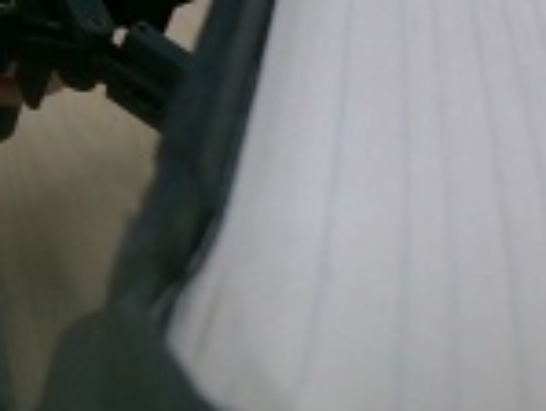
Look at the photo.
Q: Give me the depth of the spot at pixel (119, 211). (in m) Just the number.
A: 0.377
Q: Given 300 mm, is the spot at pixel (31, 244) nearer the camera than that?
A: no
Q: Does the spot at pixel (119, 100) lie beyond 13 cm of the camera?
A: yes
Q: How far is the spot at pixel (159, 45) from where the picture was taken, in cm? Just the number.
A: 21.0
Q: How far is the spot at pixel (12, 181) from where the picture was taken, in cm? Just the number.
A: 41.2
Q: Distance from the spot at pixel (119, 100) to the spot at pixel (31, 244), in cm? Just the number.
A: 17.2
